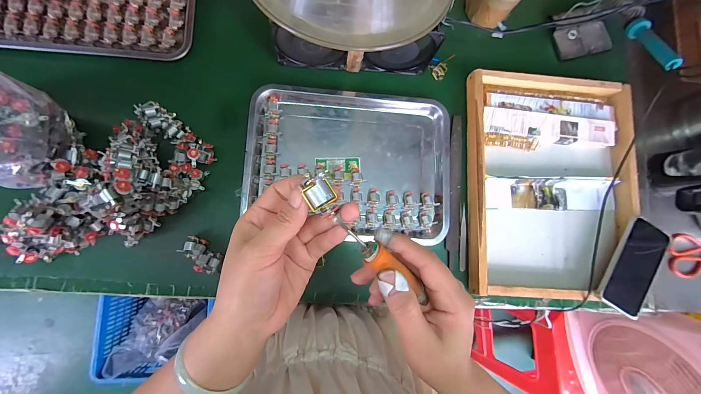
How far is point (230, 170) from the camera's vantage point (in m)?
0.512

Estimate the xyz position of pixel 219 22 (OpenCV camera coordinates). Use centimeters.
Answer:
(-23.3, -31.2, 52.4)

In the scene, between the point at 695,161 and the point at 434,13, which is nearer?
the point at 434,13

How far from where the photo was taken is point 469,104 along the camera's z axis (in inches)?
21.47

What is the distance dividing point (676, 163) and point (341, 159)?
2.130ft

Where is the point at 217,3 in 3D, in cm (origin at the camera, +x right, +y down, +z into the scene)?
(-23.5, -34.2, 52.0)

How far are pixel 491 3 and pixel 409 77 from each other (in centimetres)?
19.0

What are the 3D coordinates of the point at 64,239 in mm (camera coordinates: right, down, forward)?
(-386, 58, 396)

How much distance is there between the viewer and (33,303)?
3.795 ft

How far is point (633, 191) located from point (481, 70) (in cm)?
35.4

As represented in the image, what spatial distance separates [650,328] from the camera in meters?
0.637

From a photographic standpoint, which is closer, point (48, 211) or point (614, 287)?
point (48, 211)

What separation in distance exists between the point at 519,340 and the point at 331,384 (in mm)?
1259

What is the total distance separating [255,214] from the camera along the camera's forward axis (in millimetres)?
223

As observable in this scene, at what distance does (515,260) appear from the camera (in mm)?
538

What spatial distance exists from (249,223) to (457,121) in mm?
462

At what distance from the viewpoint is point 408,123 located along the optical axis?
0.540 metres

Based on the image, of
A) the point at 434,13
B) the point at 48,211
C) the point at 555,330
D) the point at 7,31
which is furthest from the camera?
the point at 555,330

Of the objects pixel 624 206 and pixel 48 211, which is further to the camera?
pixel 624 206

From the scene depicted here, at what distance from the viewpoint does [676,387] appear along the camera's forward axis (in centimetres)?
61.2

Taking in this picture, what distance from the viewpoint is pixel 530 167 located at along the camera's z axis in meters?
0.563

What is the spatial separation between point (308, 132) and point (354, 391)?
391 millimetres

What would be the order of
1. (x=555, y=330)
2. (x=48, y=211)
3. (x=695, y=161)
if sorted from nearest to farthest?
(x=48, y=211) < (x=695, y=161) < (x=555, y=330)
